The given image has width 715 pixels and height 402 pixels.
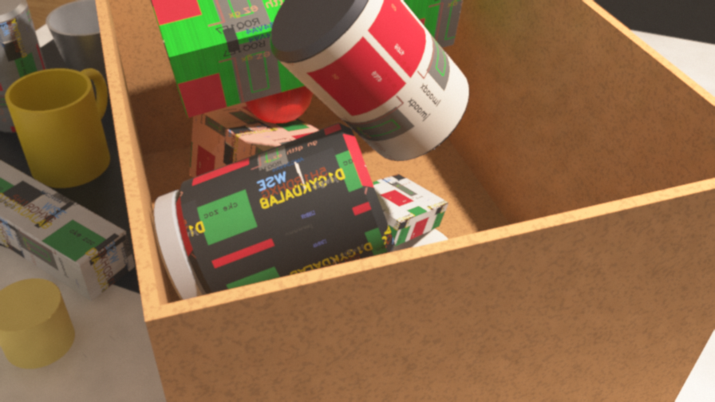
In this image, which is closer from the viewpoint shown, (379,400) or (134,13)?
(379,400)

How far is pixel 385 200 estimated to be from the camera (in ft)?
1.813

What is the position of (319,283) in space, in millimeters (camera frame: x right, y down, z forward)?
(-15, 32, 277)

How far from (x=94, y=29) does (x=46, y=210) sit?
282 mm

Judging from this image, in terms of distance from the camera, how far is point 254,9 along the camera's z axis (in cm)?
49.1

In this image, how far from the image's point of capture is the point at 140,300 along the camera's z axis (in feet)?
1.822

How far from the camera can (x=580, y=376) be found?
0.398m

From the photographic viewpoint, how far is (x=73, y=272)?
538 mm

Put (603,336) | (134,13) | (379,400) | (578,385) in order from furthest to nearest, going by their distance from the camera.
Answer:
1. (134,13)
2. (578,385)
3. (603,336)
4. (379,400)

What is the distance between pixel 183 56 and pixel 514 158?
276 mm

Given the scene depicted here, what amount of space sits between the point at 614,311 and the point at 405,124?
0.507ft

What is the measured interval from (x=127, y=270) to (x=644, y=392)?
385mm

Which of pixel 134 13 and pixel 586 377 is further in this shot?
pixel 134 13

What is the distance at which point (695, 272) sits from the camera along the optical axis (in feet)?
1.199

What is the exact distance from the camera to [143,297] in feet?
0.877

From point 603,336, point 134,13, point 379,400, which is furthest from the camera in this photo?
point 134,13

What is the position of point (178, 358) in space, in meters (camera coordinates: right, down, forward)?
(-0.069, 0.061, 0.278)

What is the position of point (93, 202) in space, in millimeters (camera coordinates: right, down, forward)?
(-231, 2, 634)

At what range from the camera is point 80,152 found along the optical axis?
634 millimetres

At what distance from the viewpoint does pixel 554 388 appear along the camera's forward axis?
0.396 meters

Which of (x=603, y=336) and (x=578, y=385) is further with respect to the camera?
(x=578, y=385)

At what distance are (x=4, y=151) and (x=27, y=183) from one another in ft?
0.396

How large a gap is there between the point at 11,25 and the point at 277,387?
489 mm
